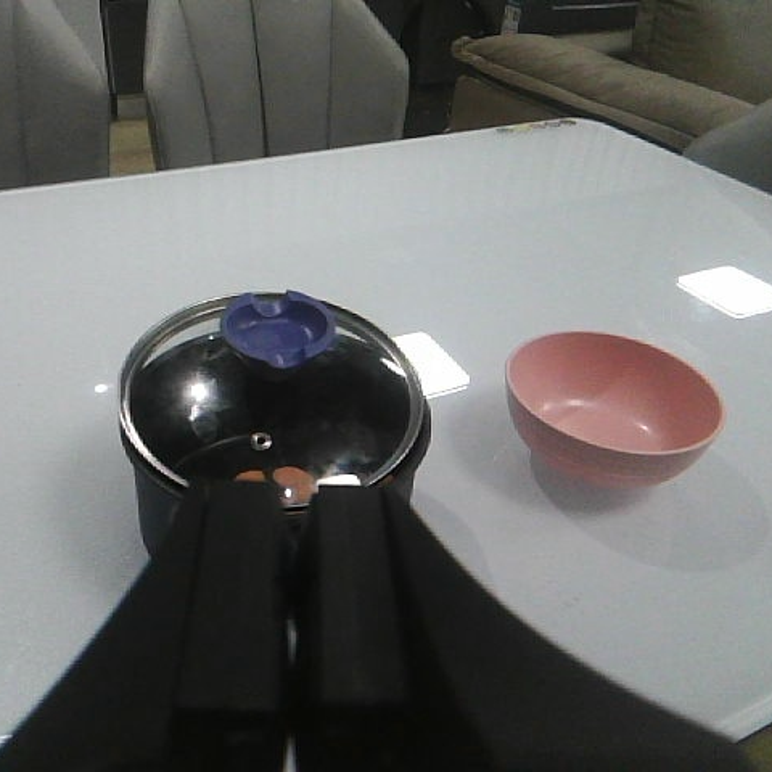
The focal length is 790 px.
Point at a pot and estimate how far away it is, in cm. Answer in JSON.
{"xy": [288, 373], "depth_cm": 40.8}
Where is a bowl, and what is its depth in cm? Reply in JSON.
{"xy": [613, 410], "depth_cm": 55.5}
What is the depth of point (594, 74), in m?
1.61
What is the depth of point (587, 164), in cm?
101.0
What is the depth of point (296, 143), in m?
1.44
